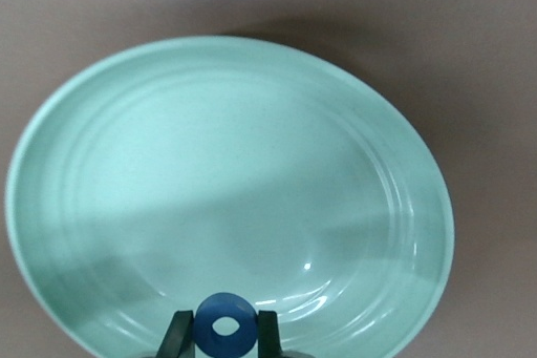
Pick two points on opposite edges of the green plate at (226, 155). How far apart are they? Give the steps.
True size: about 18.5 cm
Edge pixels: (5, 195), (451, 213)
Size in the image = sqrt((451 - 5)^2 + (213 - 195)^2) = 446 px
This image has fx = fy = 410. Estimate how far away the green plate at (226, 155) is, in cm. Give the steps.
Depth = focal length * true size / size in the image = 410 * 18.5 / 446 = 17.0 cm
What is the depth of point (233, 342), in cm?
15.3
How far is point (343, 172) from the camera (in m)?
0.181
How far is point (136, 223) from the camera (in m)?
0.204
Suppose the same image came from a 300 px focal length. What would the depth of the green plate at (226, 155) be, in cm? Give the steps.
Depth = focal length * true size / size in the image = 300 * 18.5 / 446 = 12.4 cm
